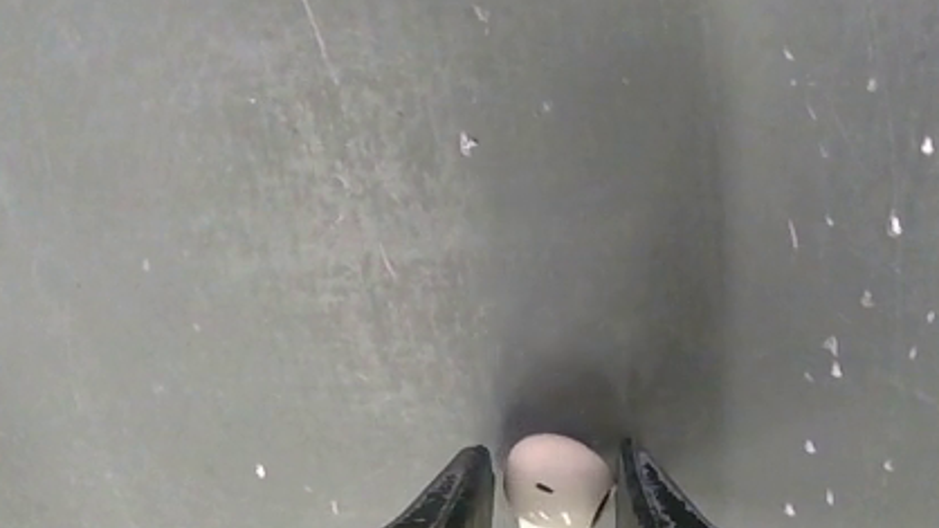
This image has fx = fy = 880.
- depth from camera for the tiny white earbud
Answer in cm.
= 15
